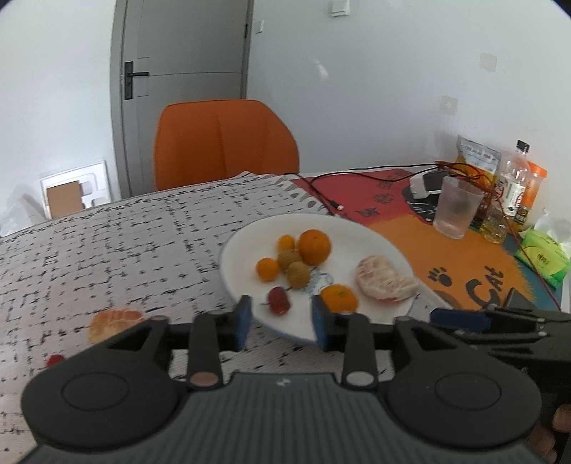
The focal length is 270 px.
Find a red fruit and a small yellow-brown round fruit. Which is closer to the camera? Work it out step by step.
Red fruit: pixel (278, 300), depth ~ 23.8 cm
Small yellow-brown round fruit: pixel (298, 271), depth ~ 27.7 cm
Depths: 23.8 < 27.7
Answer: red fruit
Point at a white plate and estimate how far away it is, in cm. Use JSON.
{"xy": [353, 242], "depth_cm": 33.5}
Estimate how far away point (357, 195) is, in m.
0.554
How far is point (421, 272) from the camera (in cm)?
34.0
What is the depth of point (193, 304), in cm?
25.3
